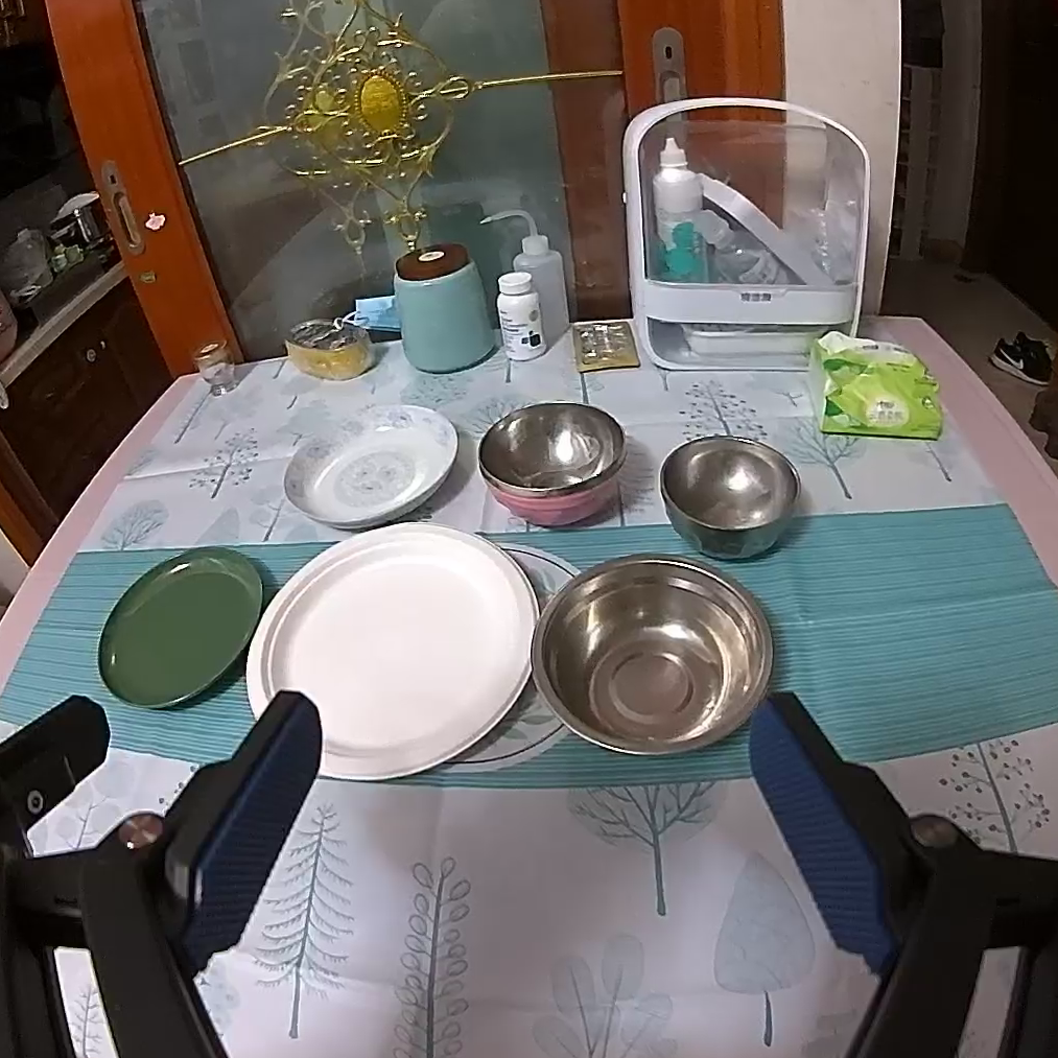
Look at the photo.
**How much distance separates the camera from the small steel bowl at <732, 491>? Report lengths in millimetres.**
499 millimetres.

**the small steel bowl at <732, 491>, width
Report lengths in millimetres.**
105 millimetres.

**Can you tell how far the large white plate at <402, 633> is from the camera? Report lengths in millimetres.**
479 millimetres.

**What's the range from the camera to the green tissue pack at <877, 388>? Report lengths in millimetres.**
554 millimetres.

